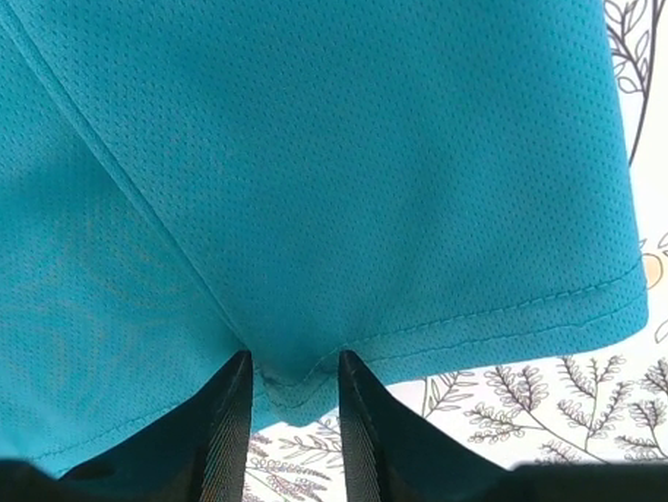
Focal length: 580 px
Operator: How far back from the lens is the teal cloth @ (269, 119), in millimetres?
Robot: 115 millimetres
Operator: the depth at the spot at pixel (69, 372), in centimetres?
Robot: 14.8 centimetres
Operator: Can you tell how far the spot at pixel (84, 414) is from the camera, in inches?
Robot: 6.2 inches
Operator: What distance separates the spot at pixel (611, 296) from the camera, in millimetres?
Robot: 136 millimetres
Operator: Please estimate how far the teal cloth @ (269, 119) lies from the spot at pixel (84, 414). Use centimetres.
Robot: 10.3 centimetres
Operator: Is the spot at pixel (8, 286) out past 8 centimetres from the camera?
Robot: yes
